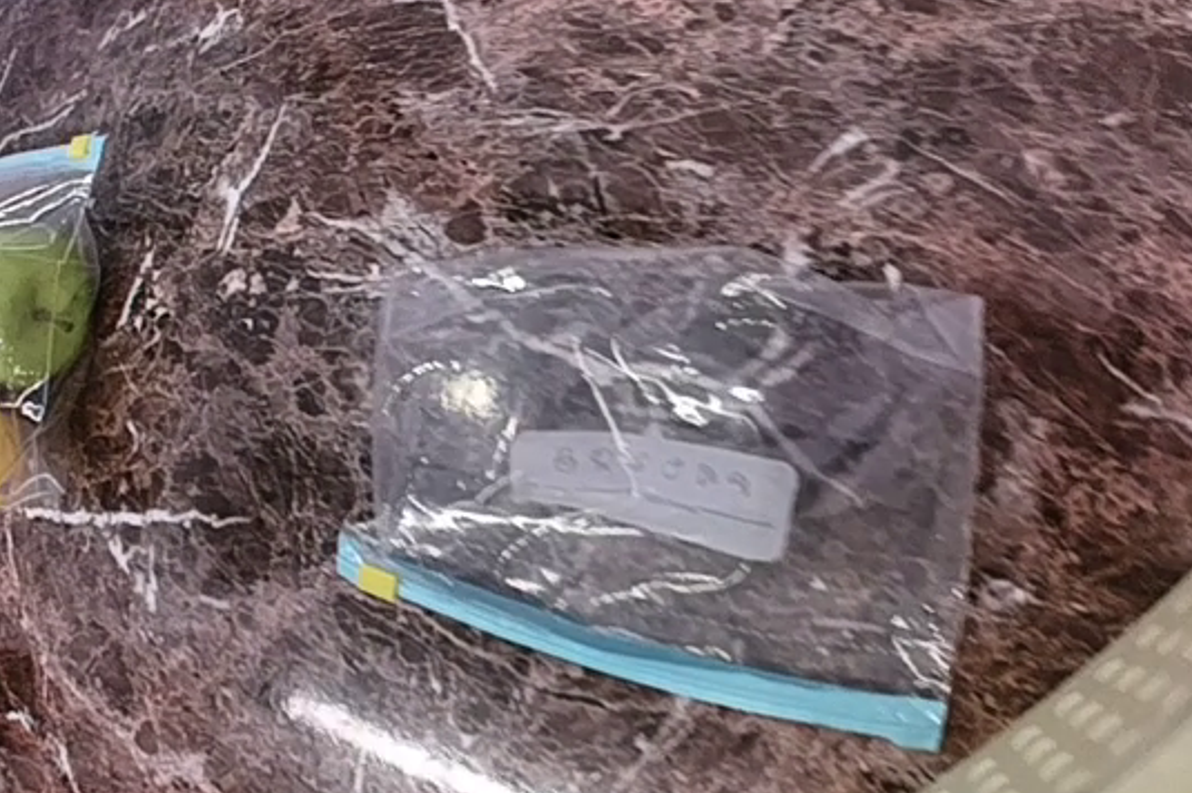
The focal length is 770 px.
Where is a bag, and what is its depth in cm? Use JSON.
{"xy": [678, 471], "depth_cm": 21.9}
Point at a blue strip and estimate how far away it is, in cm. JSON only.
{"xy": [907, 720], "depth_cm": 20.7}
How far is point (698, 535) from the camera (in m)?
0.22
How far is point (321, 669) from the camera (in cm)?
24.8
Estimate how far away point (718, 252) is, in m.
0.23
